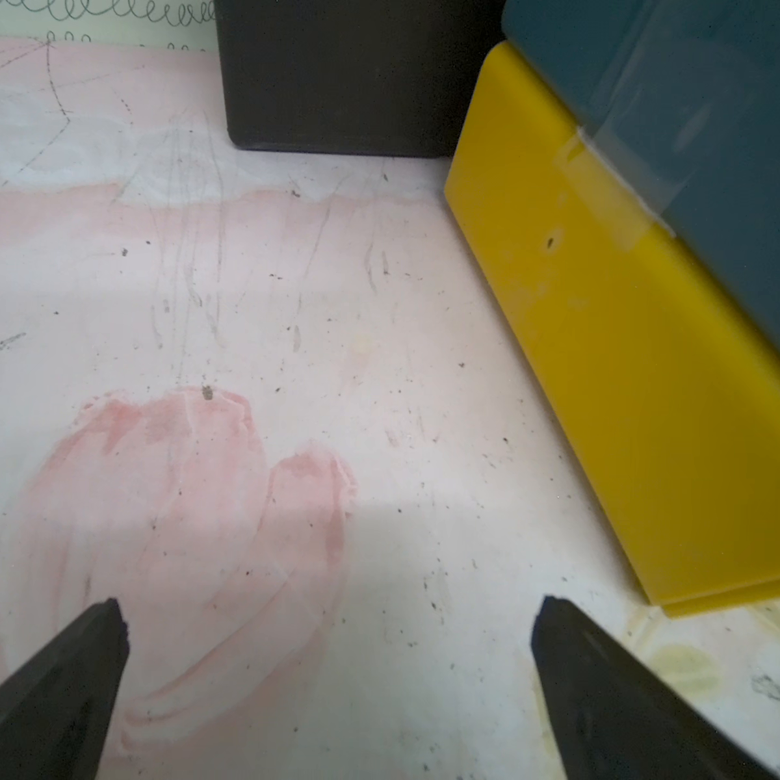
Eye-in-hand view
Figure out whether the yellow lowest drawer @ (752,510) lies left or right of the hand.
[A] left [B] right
B

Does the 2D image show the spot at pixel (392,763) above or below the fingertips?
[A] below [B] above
A

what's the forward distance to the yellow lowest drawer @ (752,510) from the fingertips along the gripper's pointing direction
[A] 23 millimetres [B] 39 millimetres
A

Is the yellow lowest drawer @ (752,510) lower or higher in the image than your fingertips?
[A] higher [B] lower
A

